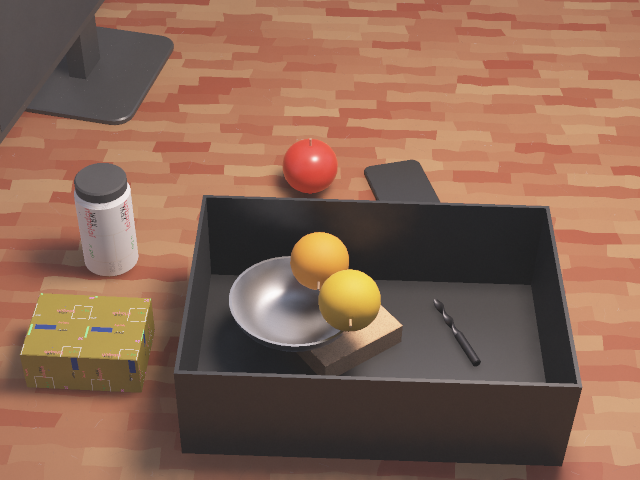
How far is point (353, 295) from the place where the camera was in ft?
3.765

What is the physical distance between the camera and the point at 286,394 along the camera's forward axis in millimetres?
1086

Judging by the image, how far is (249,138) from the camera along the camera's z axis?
5.052 ft

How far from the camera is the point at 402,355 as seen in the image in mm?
1250

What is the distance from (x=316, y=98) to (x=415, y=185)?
23.6cm

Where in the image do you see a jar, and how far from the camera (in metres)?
(105, 219), 1.273 metres

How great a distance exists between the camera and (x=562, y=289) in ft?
3.817

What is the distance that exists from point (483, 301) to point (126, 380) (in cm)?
41.3

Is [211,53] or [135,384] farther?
[211,53]

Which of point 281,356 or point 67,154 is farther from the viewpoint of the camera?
point 67,154

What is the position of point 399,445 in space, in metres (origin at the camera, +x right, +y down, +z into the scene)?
(0.078, 0.202, 1.133)

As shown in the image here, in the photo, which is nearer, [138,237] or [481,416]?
[481,416]

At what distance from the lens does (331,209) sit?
1.267 metres

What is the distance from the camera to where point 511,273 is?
1324 mm

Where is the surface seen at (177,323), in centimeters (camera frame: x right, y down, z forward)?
(-15.9, 9.3, 128.4)

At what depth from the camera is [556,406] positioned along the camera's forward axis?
3.565 feet

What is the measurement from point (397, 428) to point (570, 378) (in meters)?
0.173

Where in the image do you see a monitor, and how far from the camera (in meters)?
[87,72], 1.620 meters

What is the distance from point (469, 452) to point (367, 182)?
450 millimetres
